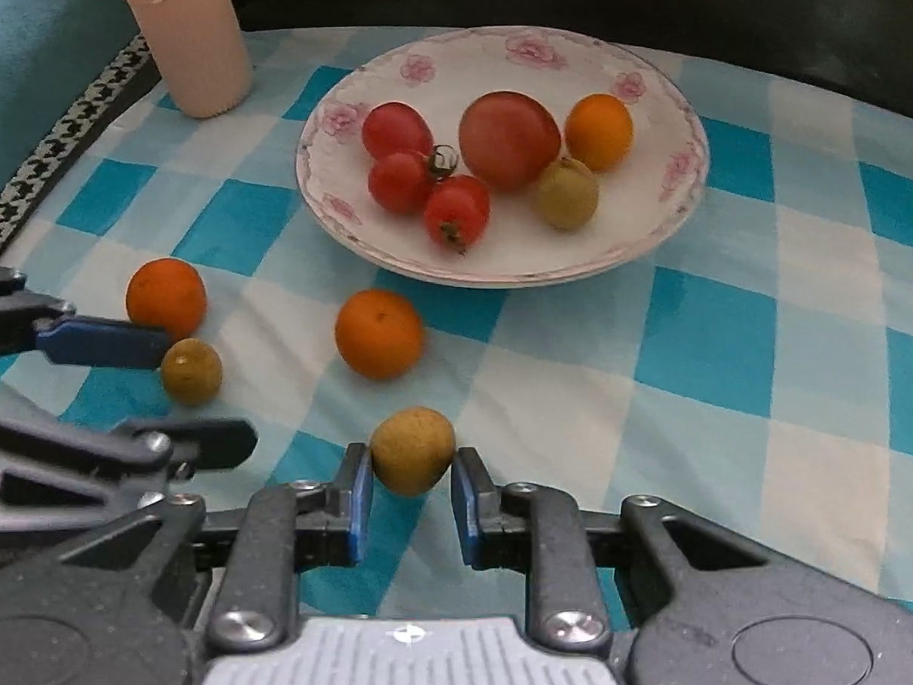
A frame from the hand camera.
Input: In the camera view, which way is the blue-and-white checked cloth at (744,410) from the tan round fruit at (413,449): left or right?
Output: Right
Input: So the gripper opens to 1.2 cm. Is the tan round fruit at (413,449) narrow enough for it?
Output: Nope
